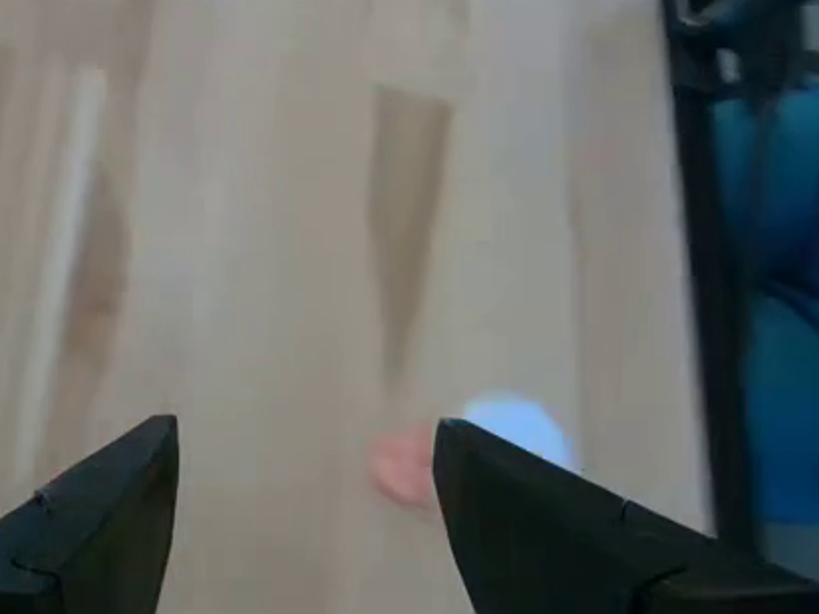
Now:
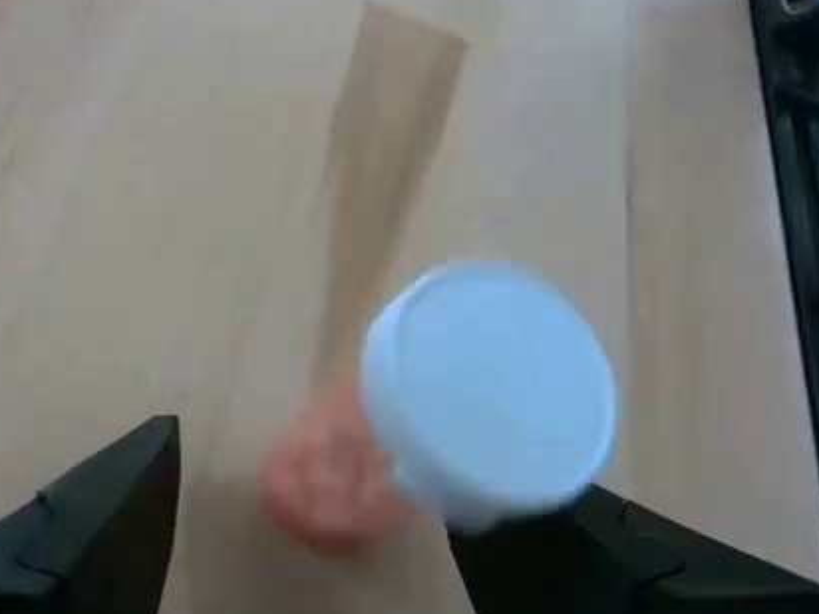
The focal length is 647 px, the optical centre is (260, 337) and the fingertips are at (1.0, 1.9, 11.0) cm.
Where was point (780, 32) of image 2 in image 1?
[682, 37]
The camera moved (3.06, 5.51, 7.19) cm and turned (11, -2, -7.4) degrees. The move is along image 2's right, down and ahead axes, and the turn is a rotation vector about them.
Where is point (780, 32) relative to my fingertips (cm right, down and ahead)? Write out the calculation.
Match in image 1: (682, 37)
Lens distortion: small
Without the rotation = (682, 37) rotated by (-11, 2, 7.4) degrees = (715, 226)
Parallax in y = 226 - 32 = 194 px
Pixels from centre = 226 - 337 = -111 px
Depth = (focal length * move down - pixels from centre * move ahead) / parallax = (647 * 5.51 - (-111) * 7.19) / 194 = (3564.97 - (-798.09)) / 194 = 4363.06 / 194 = 22.5 cm
Right of the camera ≈ 18.3 cm
Down from the camera ≈ -10.8 cm
From the fingertips = (right, down, depth) - fingertips = (18.3, -10.8, 22.5) - (1.0, 1.9, 11.0) = (17.3, -12.7, 11.5) cm
If I closed now, would that point be between the fingertips? no
